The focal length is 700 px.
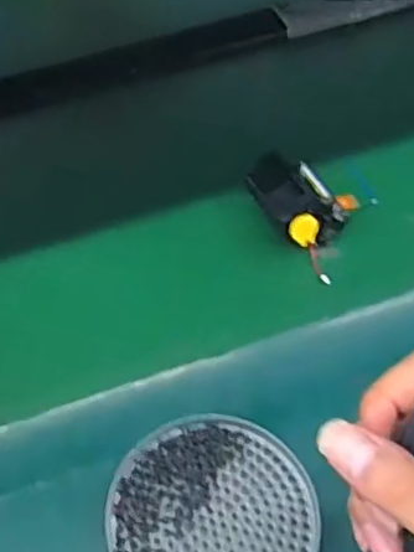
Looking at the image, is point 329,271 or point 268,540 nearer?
point 268,540

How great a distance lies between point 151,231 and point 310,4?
1.035 feet

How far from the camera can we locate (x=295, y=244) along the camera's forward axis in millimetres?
507

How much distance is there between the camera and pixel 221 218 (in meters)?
0.507

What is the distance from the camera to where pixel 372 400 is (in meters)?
0.271

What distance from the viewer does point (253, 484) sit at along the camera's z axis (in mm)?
402

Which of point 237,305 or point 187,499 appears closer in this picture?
point 187,499

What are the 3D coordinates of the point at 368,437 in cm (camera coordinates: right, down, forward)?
(5.7, 5.7, 25.1)

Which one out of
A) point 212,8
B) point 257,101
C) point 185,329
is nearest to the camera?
point 185,329

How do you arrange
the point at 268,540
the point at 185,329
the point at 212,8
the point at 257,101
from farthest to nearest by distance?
the point at 212,8, the point at 257,101, the point at 185,329, the point at 268,540

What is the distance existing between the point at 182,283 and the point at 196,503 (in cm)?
16.0

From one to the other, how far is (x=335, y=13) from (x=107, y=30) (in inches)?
12.33

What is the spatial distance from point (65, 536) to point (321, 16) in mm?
522

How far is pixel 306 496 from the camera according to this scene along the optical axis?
39.7 centimetres

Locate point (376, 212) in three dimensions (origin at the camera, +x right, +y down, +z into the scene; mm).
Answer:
(129, -48, 538)

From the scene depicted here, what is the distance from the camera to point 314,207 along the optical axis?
49.2 centimetres

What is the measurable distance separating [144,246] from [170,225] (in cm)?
2.4

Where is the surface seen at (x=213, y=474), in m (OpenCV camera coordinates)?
(0.004, 0.115, 0.405)

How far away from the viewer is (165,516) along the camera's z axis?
1.288 ft

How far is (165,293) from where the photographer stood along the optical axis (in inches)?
19.52

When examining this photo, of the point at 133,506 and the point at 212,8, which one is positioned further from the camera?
the point at 212,8

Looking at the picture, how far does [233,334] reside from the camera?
49.0 centimetres

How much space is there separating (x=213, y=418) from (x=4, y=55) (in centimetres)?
62.4
